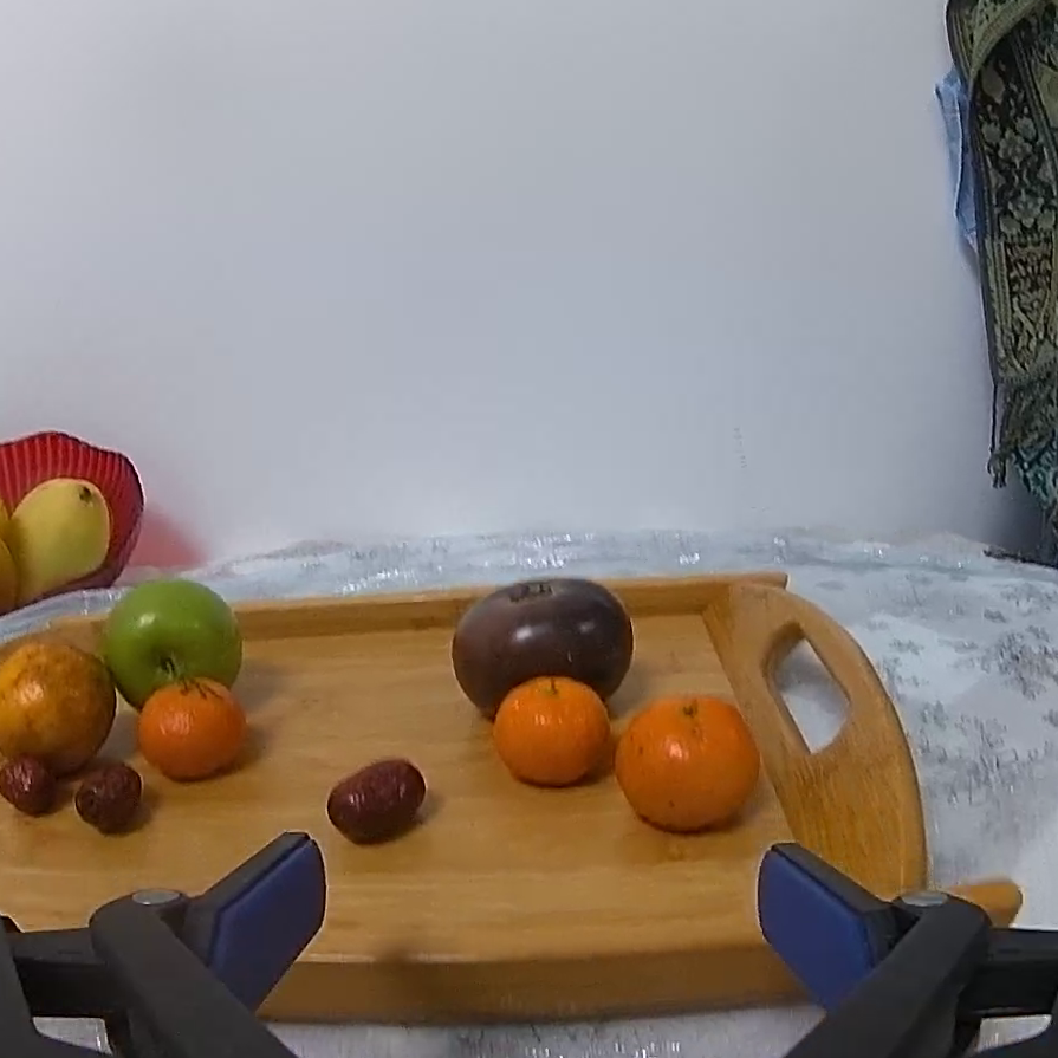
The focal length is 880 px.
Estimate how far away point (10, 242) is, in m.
0.631
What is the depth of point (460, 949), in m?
0.189
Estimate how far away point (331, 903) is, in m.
0.236
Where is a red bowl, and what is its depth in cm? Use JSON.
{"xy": [19, 467], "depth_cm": 64.7}
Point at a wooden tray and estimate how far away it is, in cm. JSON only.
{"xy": [518, 904], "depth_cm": 23.2}
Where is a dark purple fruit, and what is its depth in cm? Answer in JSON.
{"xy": [557, 627], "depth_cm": 31.0}
